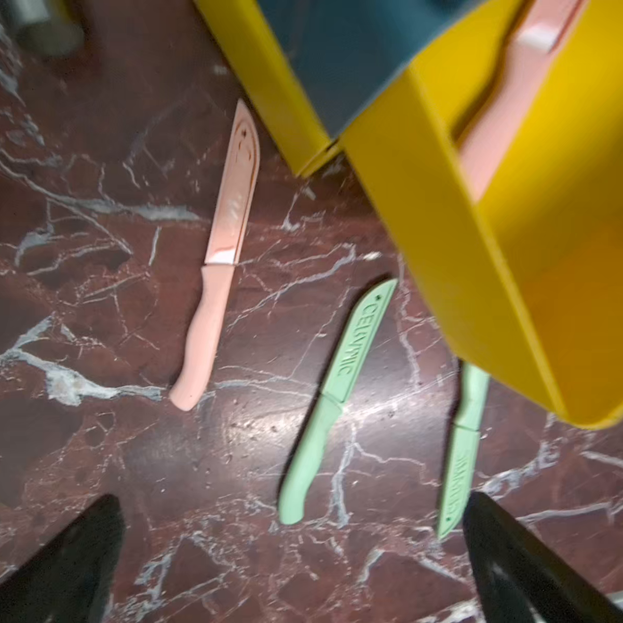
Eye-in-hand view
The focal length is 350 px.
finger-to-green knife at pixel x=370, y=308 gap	151 millimeters
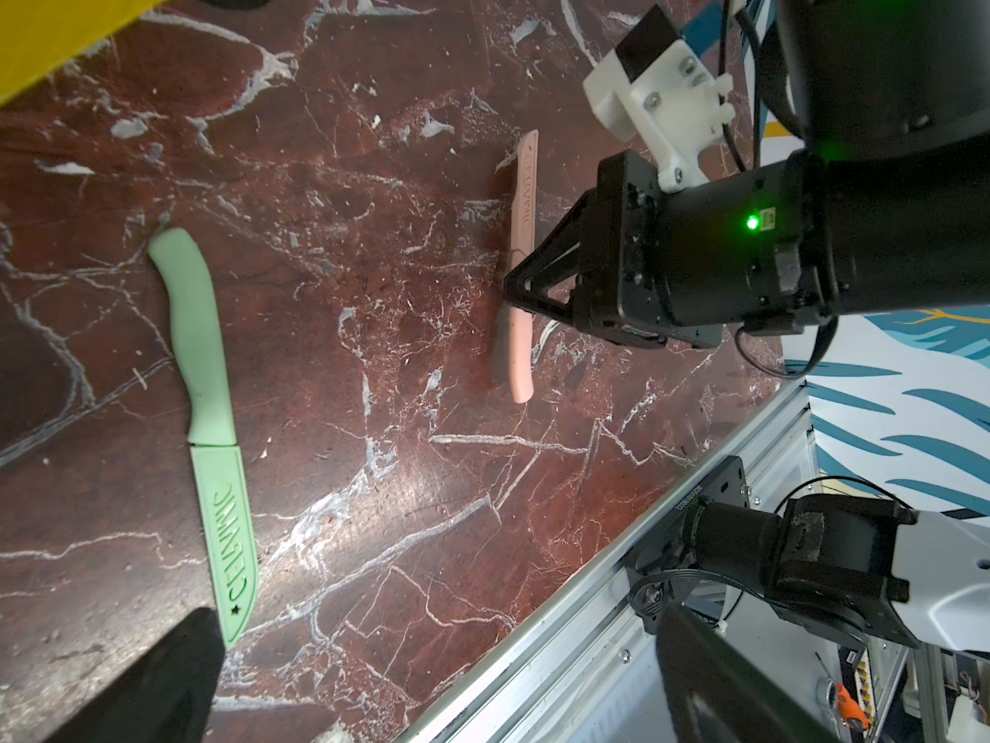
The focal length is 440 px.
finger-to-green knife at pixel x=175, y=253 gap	169 millimeters
